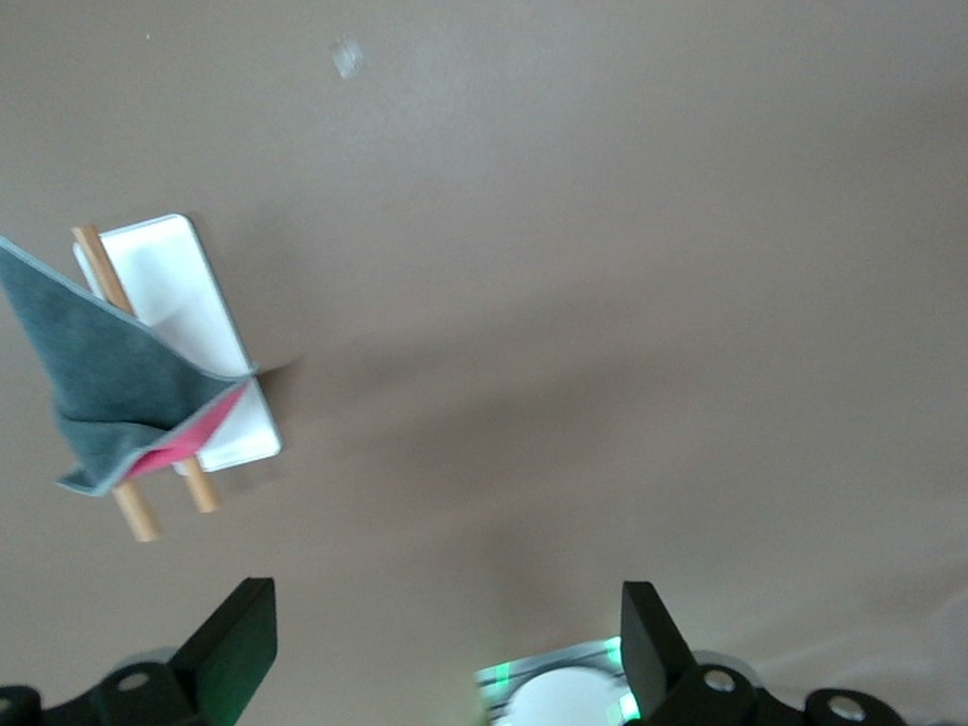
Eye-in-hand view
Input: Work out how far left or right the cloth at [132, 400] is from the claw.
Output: left by 0.26 meters
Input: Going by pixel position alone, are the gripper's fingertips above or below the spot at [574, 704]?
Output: above
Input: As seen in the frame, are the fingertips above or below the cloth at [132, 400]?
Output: below
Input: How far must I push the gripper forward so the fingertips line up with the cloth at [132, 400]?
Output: 0.28 meters
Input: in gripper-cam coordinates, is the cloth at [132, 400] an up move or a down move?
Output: up
